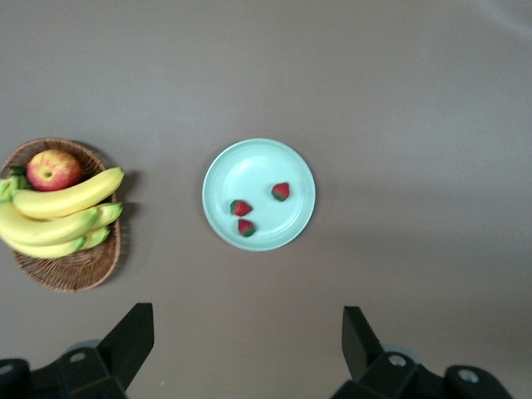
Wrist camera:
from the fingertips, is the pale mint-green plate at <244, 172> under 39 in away yes
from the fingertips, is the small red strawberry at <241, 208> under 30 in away yes
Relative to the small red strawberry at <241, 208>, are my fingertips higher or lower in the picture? lower
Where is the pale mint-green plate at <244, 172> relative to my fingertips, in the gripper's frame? 1.3 in to the left; 3.2 in up; 16.9 in forward
